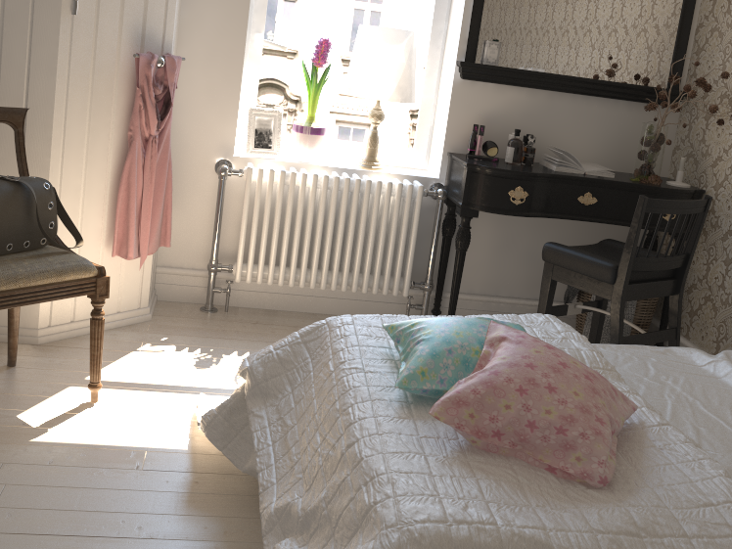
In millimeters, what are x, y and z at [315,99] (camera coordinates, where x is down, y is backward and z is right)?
(-800, -3892, -230)

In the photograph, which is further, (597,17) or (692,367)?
(597,17)

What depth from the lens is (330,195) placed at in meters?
3.86

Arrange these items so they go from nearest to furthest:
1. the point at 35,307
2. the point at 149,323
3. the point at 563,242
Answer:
1. the point at 35,307
2. the point at 149,323
3. the point at 563,242

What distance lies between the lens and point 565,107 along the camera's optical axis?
3986 mm

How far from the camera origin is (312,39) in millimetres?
3987

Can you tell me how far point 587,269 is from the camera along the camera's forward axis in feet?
10.6

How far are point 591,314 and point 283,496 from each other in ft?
7.67

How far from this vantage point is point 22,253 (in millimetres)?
2656

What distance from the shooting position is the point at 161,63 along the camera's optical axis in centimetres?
330

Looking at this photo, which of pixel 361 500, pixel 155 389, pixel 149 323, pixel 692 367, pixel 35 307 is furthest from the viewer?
pixel 149 323

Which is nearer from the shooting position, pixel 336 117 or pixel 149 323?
pixel 149 323

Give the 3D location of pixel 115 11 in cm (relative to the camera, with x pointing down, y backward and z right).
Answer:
(-98, -314, -93)

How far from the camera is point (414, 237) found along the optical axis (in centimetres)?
388

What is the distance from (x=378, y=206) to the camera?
3.82 meters

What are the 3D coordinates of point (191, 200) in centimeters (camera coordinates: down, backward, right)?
(-33, -386, -78)

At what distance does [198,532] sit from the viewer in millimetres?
2226

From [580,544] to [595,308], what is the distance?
2179mm

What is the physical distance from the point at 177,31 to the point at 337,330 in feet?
6.13

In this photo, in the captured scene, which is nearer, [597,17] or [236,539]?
[236,539]

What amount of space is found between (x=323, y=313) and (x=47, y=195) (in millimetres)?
1651

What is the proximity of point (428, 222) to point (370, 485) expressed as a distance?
101 inches

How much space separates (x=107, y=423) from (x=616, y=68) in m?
2.73
